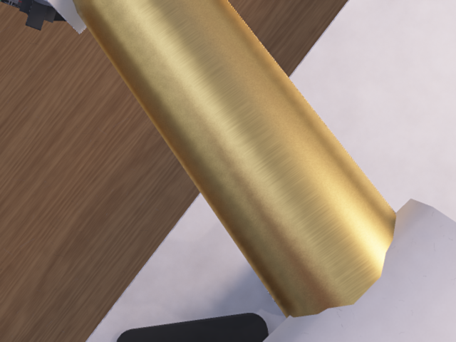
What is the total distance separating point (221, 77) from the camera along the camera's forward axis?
30.5 centimetres

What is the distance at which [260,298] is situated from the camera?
2.901ft

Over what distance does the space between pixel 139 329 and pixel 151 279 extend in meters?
0.072

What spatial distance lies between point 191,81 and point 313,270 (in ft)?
0.364

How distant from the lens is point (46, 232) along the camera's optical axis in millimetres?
1562

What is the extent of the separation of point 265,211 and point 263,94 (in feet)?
0.193

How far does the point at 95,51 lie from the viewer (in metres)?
1.582

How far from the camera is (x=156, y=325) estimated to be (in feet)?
2.875

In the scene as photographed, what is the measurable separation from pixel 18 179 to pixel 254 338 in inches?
36.54

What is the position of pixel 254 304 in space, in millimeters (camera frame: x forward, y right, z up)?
(884, 39, -193)

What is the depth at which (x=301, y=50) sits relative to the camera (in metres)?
1.582

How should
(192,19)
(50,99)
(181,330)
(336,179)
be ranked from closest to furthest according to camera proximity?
(336,179), (192,19), (181,330), (50,99)

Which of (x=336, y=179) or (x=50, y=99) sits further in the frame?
(x=50, y=99)

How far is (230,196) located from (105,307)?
4.382 ft

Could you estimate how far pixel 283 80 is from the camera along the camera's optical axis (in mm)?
317

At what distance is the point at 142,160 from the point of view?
1.570 m

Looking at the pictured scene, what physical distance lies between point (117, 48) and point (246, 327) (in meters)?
0.617

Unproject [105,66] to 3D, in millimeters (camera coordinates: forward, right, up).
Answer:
(1580, -318, 270)

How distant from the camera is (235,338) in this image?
0.872m

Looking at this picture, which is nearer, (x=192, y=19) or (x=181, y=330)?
(x=192, y=19)

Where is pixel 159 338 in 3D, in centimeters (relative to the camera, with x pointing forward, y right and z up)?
(87.2, -9.8, -23.8)

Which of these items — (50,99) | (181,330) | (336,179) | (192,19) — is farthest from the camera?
(50,99)

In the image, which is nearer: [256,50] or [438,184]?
[256,50]
